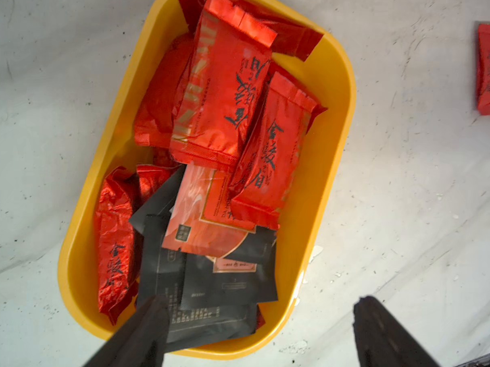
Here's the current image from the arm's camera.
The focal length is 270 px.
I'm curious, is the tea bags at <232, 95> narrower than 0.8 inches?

no

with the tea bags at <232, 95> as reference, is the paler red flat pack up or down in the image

down

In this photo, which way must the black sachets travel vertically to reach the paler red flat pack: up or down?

up

